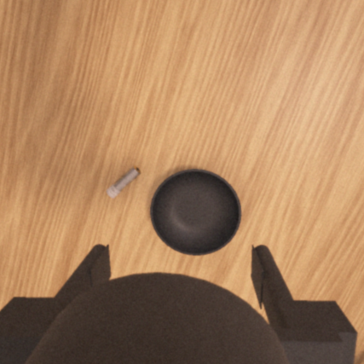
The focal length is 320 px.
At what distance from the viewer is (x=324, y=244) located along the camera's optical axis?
0.410 metres

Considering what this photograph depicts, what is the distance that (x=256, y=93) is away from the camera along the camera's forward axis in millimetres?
374

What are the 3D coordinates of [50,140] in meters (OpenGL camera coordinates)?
(-0.169, 0.054, -0.411)

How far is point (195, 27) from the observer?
1.192ft

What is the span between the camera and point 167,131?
394 mm

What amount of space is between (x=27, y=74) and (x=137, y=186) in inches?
7.59

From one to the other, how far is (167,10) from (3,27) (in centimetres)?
19.9

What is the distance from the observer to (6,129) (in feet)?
1.355

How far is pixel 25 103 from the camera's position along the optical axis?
0.403 meters

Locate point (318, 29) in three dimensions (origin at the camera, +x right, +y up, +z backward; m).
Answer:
(0.152, 0.170, -0.352)

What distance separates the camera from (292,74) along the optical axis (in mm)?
365

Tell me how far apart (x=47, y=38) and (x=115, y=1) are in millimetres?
93

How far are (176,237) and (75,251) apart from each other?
0.149 m

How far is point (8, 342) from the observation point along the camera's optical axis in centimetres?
8.3

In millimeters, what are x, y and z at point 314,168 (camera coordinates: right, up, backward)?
(163, 17, -388)

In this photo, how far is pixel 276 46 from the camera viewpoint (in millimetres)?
360
